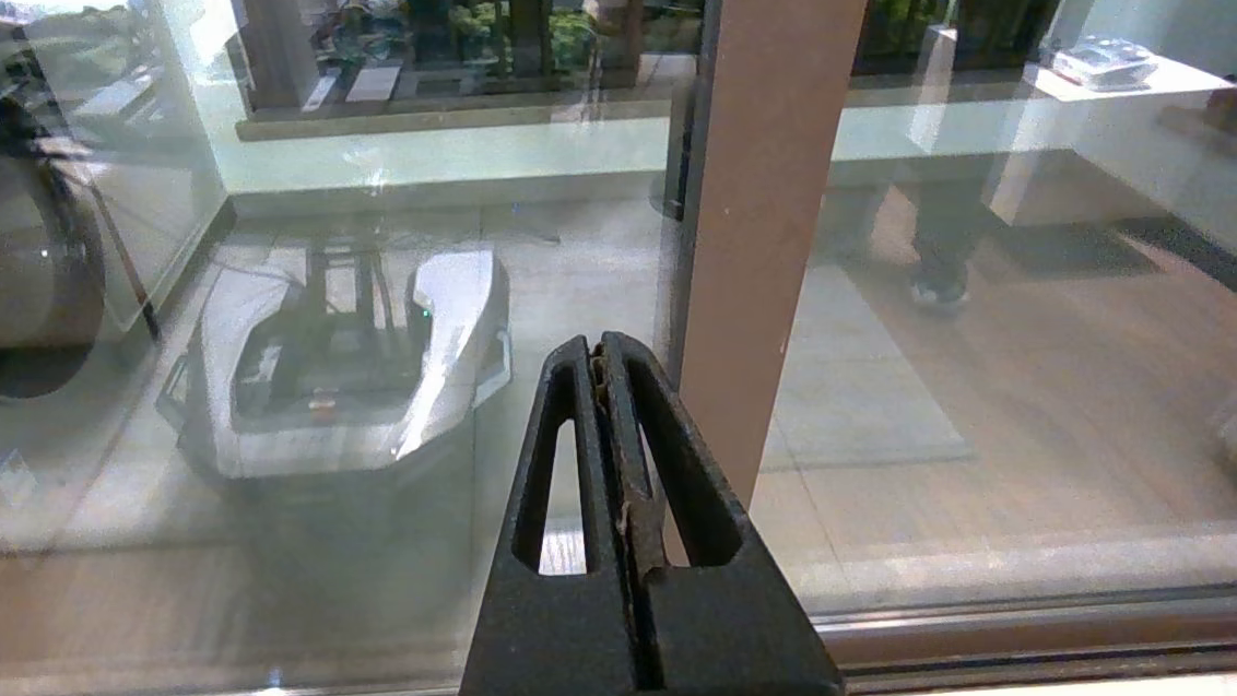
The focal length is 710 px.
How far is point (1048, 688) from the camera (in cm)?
131.6
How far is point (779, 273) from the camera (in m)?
0.551
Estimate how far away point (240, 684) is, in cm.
114.4
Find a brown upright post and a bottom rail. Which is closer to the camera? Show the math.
Brown upright post: pixel (767, 203), depth ≈ 50.9 cm
Bottom rail: pixel (987, 628), depth ≈ 120.5 cm
Comparison: 50.9 < 120.5
Closer to the camera: brown upright post
